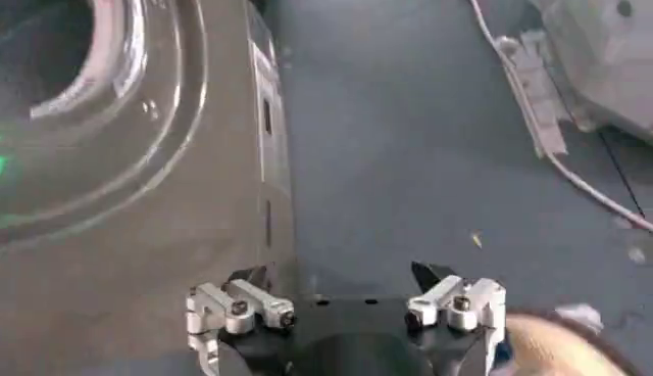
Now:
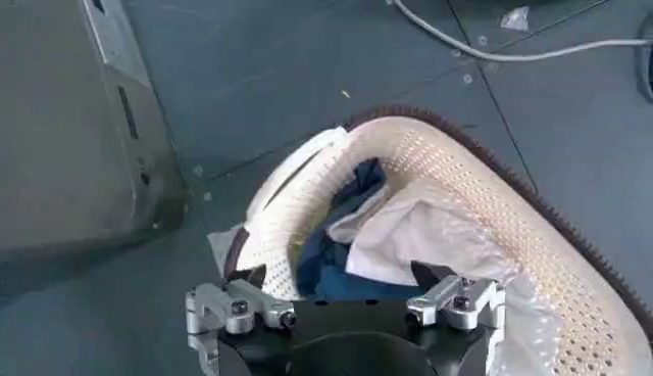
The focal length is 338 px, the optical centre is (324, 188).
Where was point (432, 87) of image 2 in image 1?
[584, 254]
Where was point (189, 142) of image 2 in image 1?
[311, 251]
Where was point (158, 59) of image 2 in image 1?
[302, 172]
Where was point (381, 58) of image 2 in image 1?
[523, 211]
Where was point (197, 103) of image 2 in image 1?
[326, 217]
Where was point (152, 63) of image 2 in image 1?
[297, 174]
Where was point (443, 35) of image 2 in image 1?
[605, 198]
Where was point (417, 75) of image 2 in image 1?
[566, 237]
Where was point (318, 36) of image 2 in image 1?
[456, 176]
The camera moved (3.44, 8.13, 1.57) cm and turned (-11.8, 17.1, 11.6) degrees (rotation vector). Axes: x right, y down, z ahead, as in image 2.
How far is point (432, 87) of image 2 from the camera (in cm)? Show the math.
In image 1: (584, 254)
Lens distortion: small
With the camera's turn undone = (584, 254) rotated by (11.8, -17.1, -11.6) degrees = (450, 143)
Disparity in y = 143 - 87 = 56 px
Pixels from centre = 143 - 188 = -45 px
Depth = (focal length * move down - pixels from centre * move ahead) / disparity = (338 * 8.13 - (-45) * 1.57) / 56 = (2747.94 - (-70.65)) / 56 = 2818.59 / 56 = 50.3 cm
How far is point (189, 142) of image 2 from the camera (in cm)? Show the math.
In image 1: (311, 251)
Lens distortion: small
With the camera's turn undone = (311, 251) rotated by (11.8, -17.1, -11.6) degrees = (214, 194)
Disparity in y = 194 - 142 = 52 px
Pixels from centre = 194 - 188 = 6 px
Depth = (focal length * move down - pixels from centre * move ahead) / disparity = (338 * 8.13 - 6 * 1.57) / 52 = (2747.94 - 9.42) / 52 = 2738.52 / 52 = 52.7 cm
